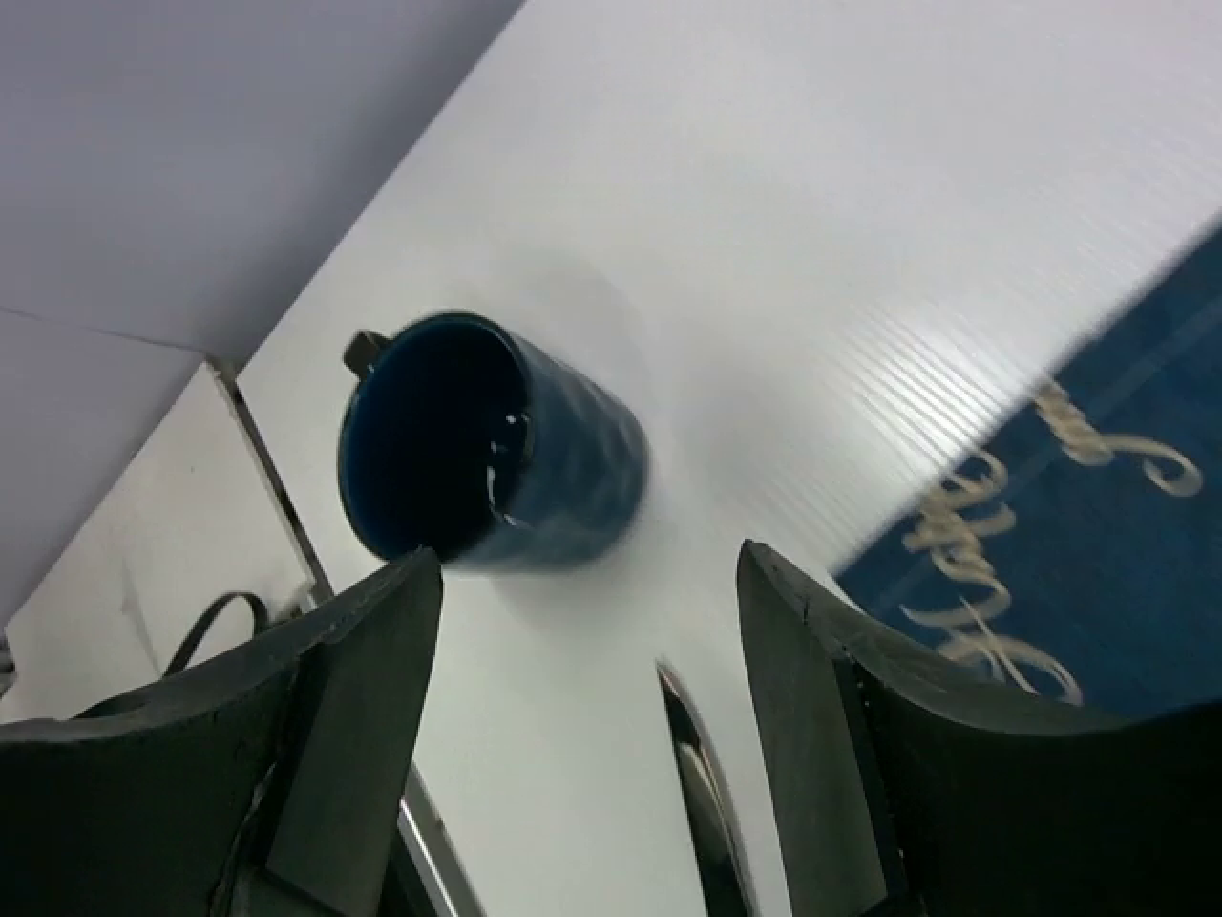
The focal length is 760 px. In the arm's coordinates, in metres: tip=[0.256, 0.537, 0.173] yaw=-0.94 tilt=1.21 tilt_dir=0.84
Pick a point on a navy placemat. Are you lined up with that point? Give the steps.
Navy placemat: at (1058, 568)
Going straight down, the gripper lands at: (793, 611)
Offset right in the picture ≈ 0.083 m
Offset up in the picture ≈ 0.007 m
Picture right, in the arm's axes = (cos(yaw), sin(yaw)) = (cos(-0.94), sin(-0.94)) = (0.590, -0.808)
Picture up, in the arm's axes = (-sin(yaw), cos(yaw)) = (0.808, 0.590)
Move = offset right × picture right + offset up × picture up = 0.083 × (0.590, -0.808) + 0.007 × (0.808, 0.590) = (0.055, -0.063) m
New position = tip + move = (0.256, 0.537) + (0.055, -0.063) = (0.311, 0.474) m
Length of the move = √(0.055² + (-0.063)²) = 0.084 m
Lined up (within 0.02 m)? 0.084 ≥ 0.02, so no
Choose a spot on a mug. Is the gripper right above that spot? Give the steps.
Mug: at (485, 457)
Going straight down, the gripper lands at: (793, 611)
Offset right in the picture ≈ -0.120 m
Offset up in the picture ≈ 0.069 m
Picture right, in the arm's axes = (cos(yaw), sin(yaw)) = (cos(-0.94), sin(-0.94)) = (0.590, -0.808)
Picture up, in the arm's axes = (-sin(yaw), cos(yaw)) = (0.808, 0.590)
Move = offset right × picture right + offset up × picture up = -0.120 × (0.590, -0.808) + 0.069 × (0.808, 0.590) = (-0.015, 0.138) m
New position = tip + move = (0.256, 0.537) + (-0.015, 0.138) = (0.241, 0.675) m
Length of the move = √((-0.015)² + 0.138²) = 0.139 m
Lined up (within 0.02 m)? 0.139 ≥ 0.02, so no
